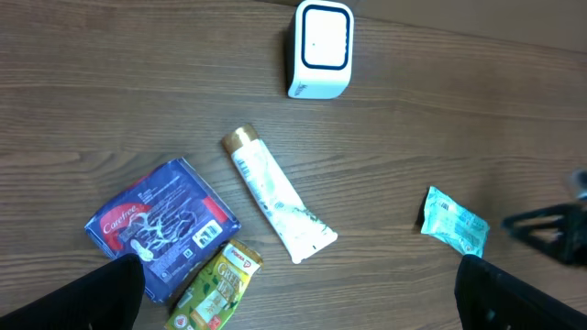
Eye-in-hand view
[request] Tell me how far into the scene the surface at (65, 257) sits, measured from the camera. No need to be exact. Spell it out.
[reply] Three hundred sixty-two millimetres
[request] closer one? the surface at (408, 185) / the surface at (85, 71)
[reply] The surface at (85, 71)
[request] Any idea how far the surface at (65, 257) is from the surface at (38, 116)? No need to be exact. Spell it out.
[reply] One hundred eighty-one millimetres
[request] camera to the surface at (60, 91) distance pls
No need to be exact. Spell it out.
[reply] Three hundred eighty-six millimetres
[request] how far between the surface at (341, 191) and the surface at (60, 91)
No need to be exact. Spell it out.
[reply] Four hundred eighteen millimetres
[request] From where this photo was taken, how far away is the surface at (341, 191)? No need to be exact. Spell it out.
[reply] Four hundred eighty-one millimetres
[request] What's the spatial distance between the surface at (85, 71) and the surface at (15, 142)? No need to be exact. Spell it out.
[reply] One hundred twenty-two millimetres
[request] Please tell me the depth of the surface at (38, 116) as seen from the camera. No need to be exact. Spell it out.
[reply] Three hundred seventy-five millimetres
